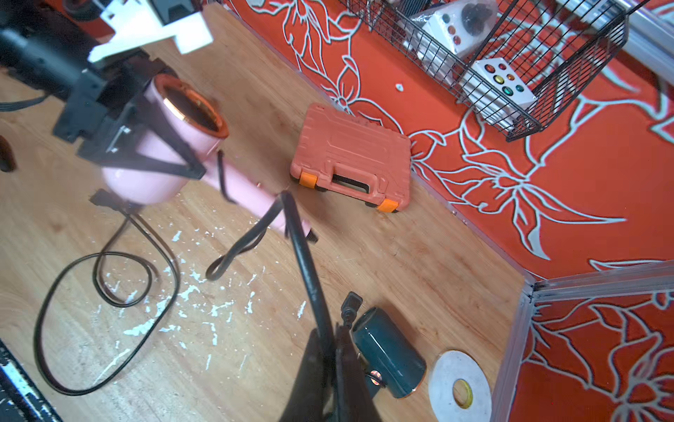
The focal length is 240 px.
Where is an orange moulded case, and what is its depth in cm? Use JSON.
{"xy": [352, 157], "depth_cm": 52.2}
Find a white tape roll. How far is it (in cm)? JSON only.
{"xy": [455, 365], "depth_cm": 44.9}
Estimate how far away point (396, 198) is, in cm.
51.0
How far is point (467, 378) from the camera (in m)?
0.45
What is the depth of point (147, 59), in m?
0.22
